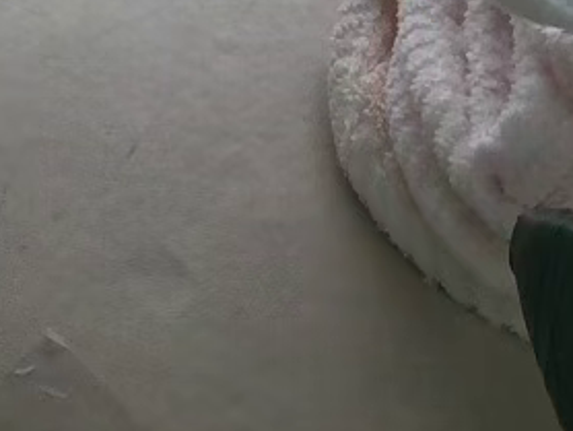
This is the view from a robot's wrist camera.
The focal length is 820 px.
Measured from the camera, is pixel (330, 38) farther than pixel (571, 104)?
Options: No | Yes
-> Yes
How far do you reckon pixel (433, 314) is from pixel (188, 186)? No need to be exact.
-> 2 in.
If I'm looking through this camera, how far away is pixel (316, 79)?
Options: 4 in | 7 in
-> 7 in
Quick one: depth of pixel (433, 314)?
Options: 6 in | 3 in
-> 6 in
Is pixel (188, 186) less than 4 in away from where the picture was taken?
Options: No | Yes
-> No
